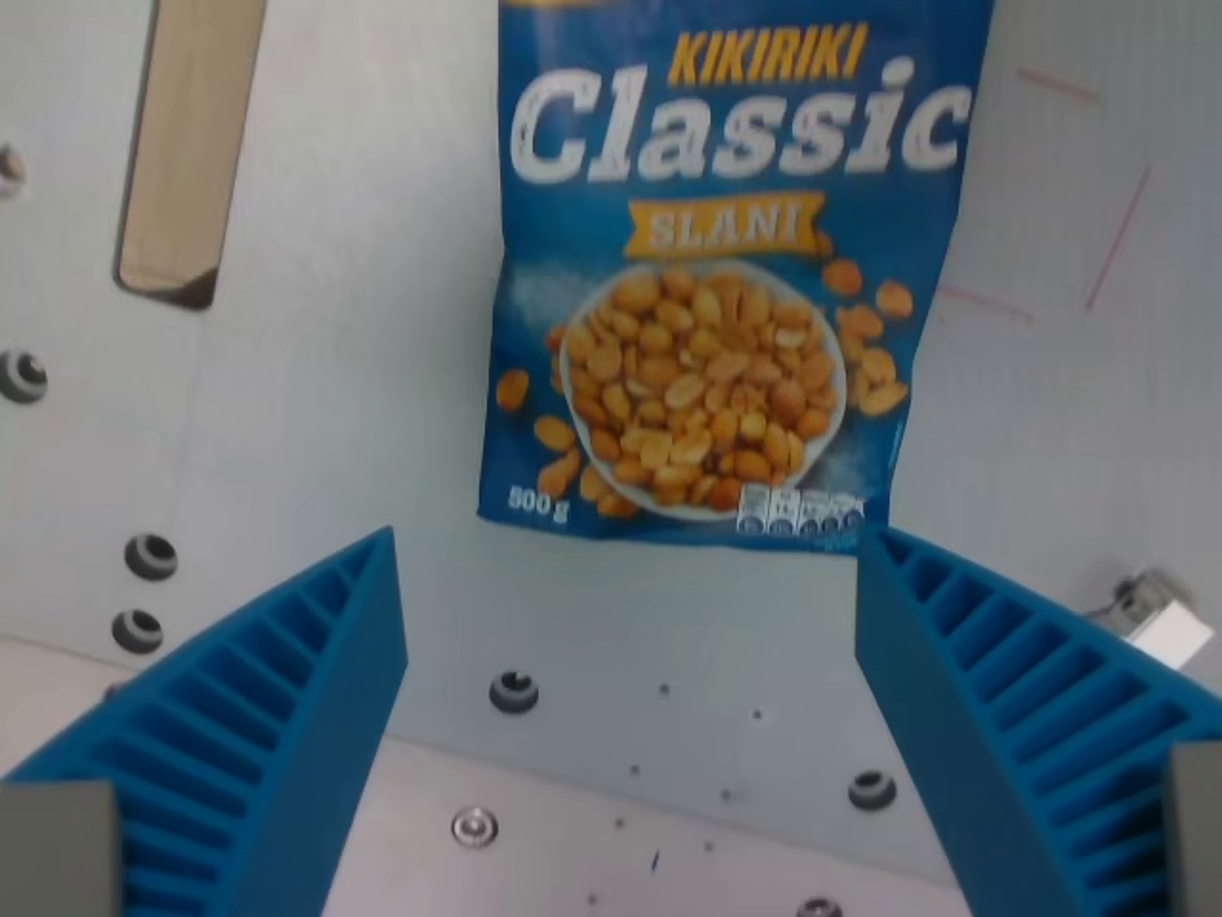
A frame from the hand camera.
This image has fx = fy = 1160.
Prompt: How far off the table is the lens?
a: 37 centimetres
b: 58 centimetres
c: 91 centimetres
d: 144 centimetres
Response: a

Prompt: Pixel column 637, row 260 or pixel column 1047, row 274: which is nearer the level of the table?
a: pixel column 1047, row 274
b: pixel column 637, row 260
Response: a

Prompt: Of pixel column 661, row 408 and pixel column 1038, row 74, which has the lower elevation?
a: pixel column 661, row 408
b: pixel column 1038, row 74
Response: b

